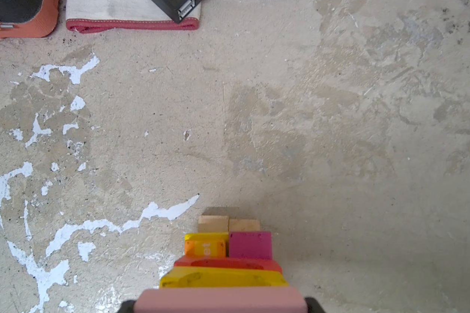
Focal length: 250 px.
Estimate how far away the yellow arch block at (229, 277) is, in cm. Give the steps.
Actual size ≈ 6.0 cm
Edges: (163, 277), (283, 277)
Size in the image = 283 - 163 = 120 px
Distance from the camera = focal length × actual size / size in the image = 250 × 6.0 / 120 = 12.5 cm
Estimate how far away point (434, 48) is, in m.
0.228
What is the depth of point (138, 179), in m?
0.227
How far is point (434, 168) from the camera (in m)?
0.211
